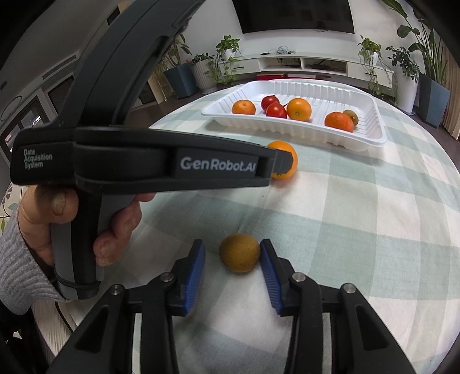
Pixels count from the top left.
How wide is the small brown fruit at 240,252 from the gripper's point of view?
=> It's about 27 mm across.
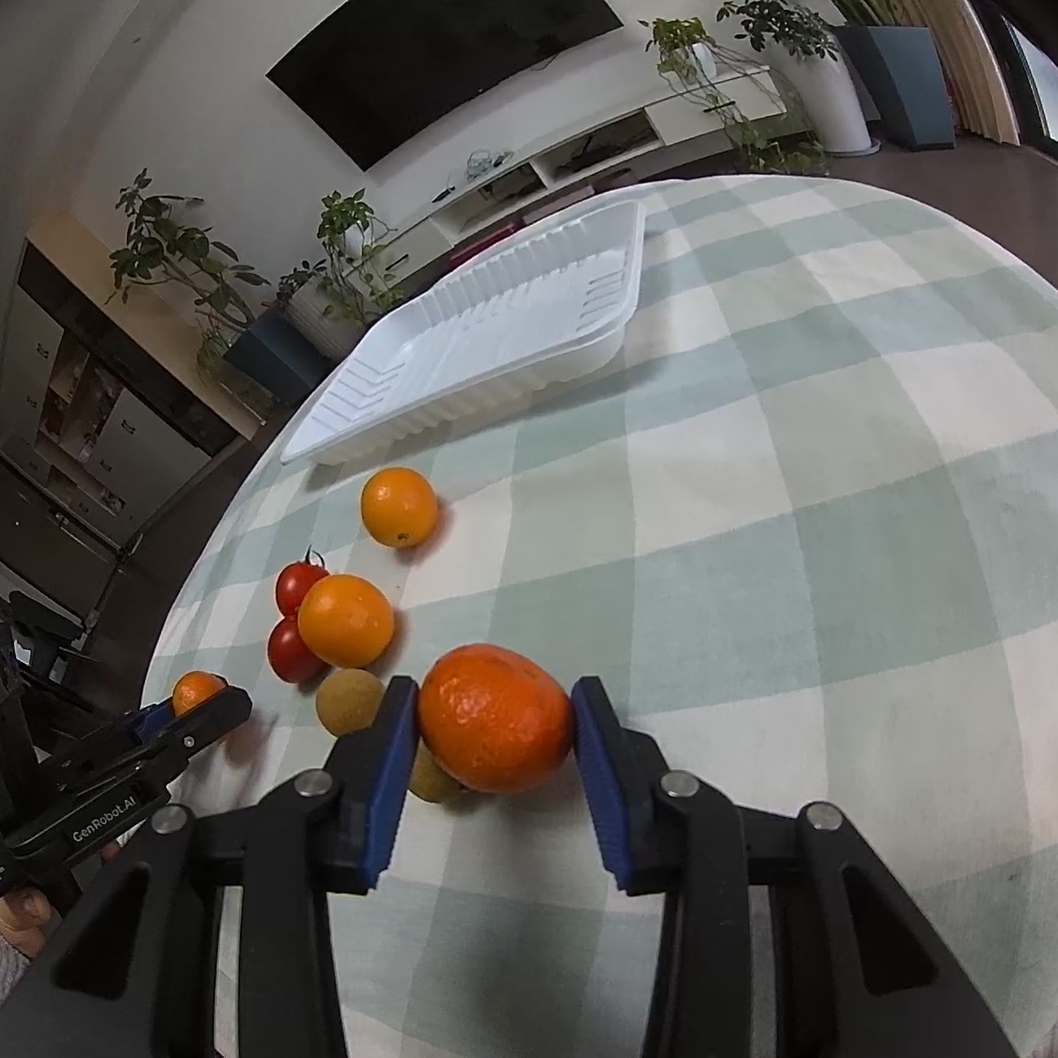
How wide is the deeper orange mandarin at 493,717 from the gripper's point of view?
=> It's about 37 mm across.
